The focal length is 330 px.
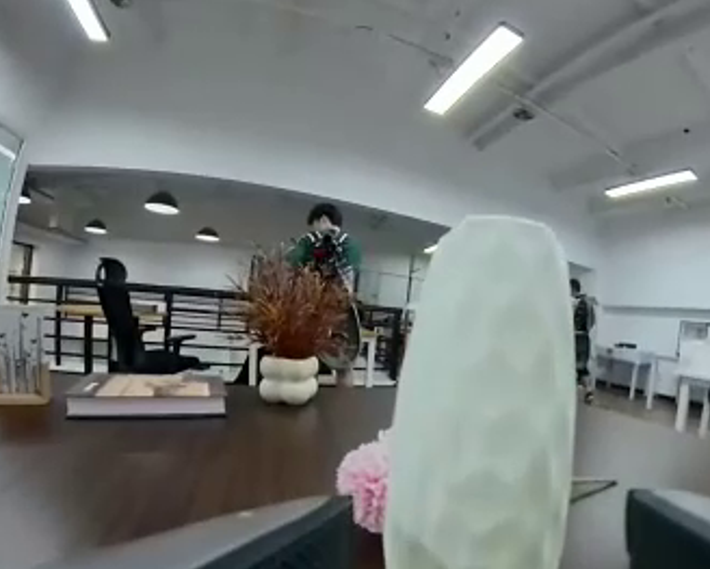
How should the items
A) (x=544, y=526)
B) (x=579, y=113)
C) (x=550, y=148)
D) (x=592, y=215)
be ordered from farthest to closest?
1. (x=592, y=215)
2. (x=550, y=148)
3. (x=579, y=113)
4. (x=544, y=526)

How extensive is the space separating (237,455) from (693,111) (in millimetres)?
4499

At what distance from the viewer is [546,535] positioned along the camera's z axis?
0.08 m

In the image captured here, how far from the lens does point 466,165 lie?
166.24 inches

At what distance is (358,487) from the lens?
20.4 cm

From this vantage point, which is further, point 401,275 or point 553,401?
point 401,275

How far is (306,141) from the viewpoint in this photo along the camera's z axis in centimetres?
383.9

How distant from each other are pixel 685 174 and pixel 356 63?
388.0cm

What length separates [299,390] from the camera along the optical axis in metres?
0.59

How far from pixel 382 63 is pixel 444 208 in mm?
1878

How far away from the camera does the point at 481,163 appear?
14.006 ft

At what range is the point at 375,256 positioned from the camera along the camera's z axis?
5.90m

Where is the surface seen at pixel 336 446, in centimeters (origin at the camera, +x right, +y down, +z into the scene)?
(-3.3, 20.0, 39.4)

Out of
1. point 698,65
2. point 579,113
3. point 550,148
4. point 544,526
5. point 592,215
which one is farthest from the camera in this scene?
point 592,215

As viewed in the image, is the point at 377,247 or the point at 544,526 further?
the point at 377,247

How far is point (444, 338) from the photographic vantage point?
0.345ft

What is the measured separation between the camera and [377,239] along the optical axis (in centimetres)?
589.9

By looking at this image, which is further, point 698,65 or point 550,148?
point 550,148

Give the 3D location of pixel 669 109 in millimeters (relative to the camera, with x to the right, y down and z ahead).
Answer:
(3092, -2128, 2270)

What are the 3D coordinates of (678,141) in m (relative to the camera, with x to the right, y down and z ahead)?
(3.541, -1.941, 2.498)

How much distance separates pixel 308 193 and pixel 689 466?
395.3cm

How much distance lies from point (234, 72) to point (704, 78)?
4.82 meters

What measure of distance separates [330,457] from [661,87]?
4079 millimetres
